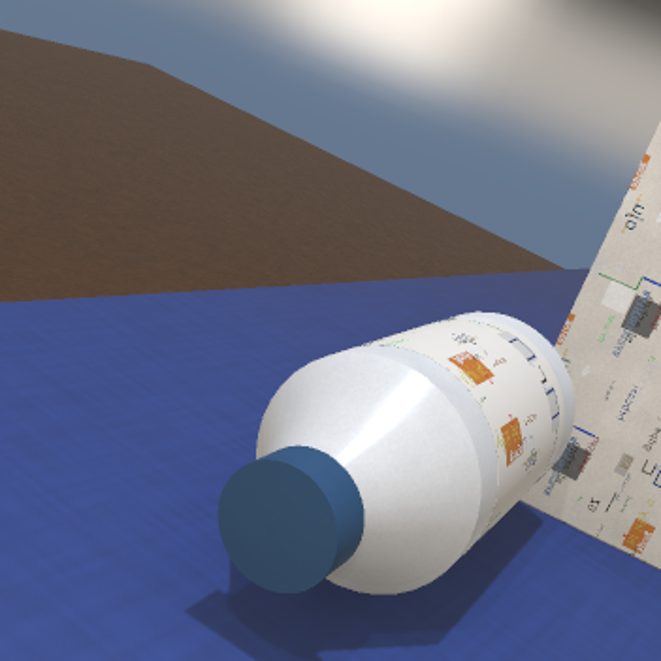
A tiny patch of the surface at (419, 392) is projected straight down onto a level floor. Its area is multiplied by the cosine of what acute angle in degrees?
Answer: 36
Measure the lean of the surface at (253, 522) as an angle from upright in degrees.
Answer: 0
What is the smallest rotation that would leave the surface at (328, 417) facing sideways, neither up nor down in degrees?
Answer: 50
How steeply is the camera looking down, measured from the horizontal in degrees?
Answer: 18
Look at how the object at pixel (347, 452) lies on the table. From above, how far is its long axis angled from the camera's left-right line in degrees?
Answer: 60
